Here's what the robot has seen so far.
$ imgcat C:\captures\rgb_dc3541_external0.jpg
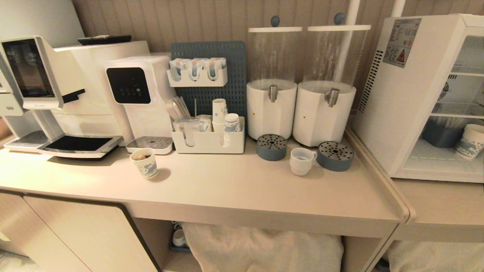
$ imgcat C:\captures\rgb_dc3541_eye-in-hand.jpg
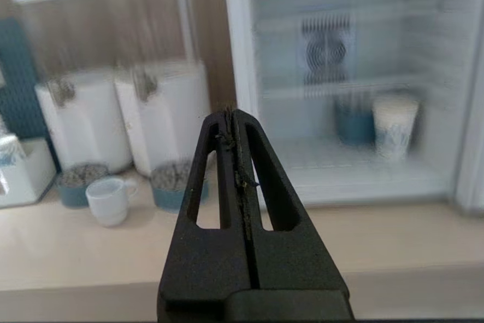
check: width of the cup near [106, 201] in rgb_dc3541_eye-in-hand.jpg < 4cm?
no
